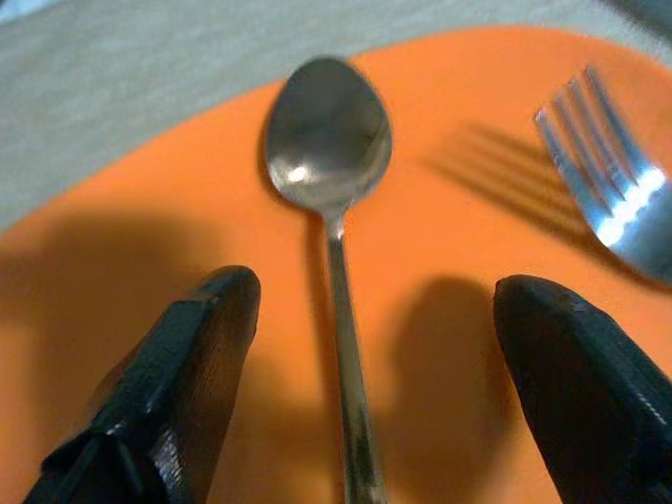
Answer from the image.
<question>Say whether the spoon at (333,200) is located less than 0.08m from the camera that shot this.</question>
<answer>no</answer>
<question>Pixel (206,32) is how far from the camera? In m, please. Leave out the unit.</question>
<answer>0.211</answer>
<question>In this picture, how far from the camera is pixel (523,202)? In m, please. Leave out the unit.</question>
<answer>0.116</answer>
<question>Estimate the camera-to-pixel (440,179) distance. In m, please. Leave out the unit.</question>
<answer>0.123</answer>
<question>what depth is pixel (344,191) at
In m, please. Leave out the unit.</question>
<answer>0.122</answer>
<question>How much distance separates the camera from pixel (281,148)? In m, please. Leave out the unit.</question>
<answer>0.132</answer>
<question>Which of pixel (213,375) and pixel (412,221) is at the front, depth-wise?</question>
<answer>pixel (213,375)</answer>
